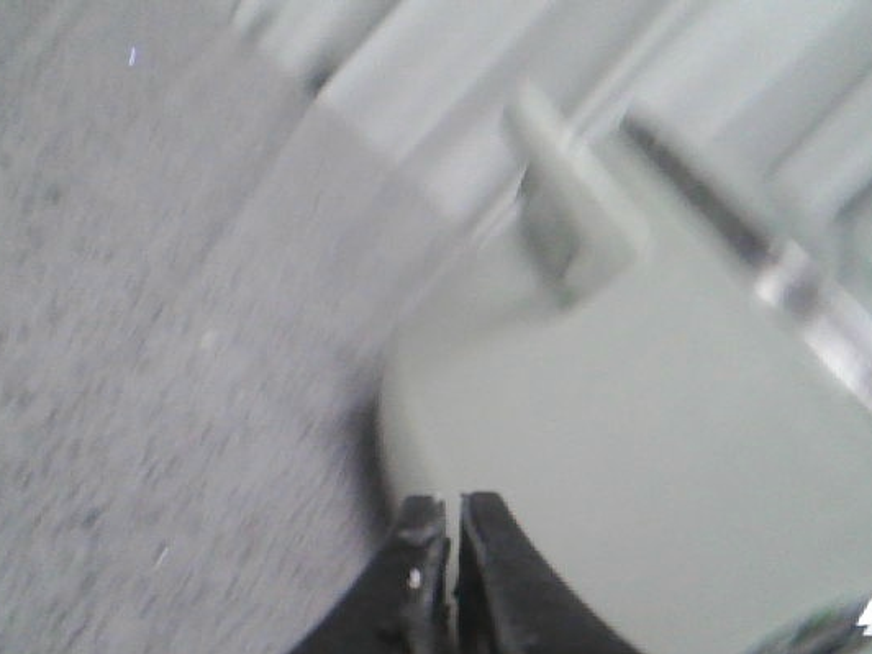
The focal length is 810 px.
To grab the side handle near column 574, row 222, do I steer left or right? Right, no doubt.
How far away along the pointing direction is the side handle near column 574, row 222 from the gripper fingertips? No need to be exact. 5 in ahead.
